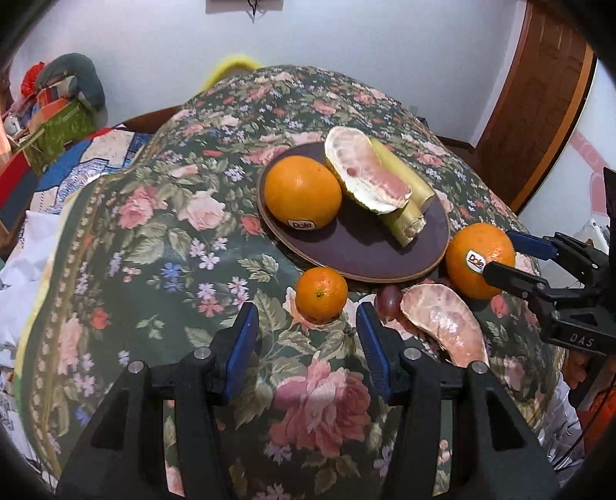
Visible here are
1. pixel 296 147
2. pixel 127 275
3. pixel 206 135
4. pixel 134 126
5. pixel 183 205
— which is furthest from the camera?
pixel 134 126

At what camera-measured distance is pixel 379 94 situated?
1.731ft

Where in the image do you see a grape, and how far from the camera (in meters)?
(389, 302), 0.154 meters

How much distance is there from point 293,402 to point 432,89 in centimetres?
200.9

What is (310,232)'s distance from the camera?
19.4 centimetres

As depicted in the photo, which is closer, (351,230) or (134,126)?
(351,230)

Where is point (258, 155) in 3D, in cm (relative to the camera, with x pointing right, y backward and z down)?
(-6.3, -28.0, -11.7)

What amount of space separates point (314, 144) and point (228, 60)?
1.249m

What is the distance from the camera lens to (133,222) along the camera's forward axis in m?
0.166

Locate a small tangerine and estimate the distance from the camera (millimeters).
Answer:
(321, 294), 140 millimeters

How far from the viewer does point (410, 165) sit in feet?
0.956

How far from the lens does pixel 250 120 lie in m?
0.361

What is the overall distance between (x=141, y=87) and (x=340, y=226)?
1.534m

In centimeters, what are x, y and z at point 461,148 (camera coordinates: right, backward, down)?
(154.5, -187.4, -100.5)

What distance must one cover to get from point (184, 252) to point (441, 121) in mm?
2174

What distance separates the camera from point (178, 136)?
360 millimetres

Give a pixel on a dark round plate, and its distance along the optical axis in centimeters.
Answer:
(357,253), 19.3 centimeters

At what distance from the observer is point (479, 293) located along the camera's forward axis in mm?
150

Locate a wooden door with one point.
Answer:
(539,100)

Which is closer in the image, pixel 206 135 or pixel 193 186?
pixel 193 186

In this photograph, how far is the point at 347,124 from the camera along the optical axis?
0.364 meters

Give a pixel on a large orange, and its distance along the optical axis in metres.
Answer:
[479, 259], 0.145 metres
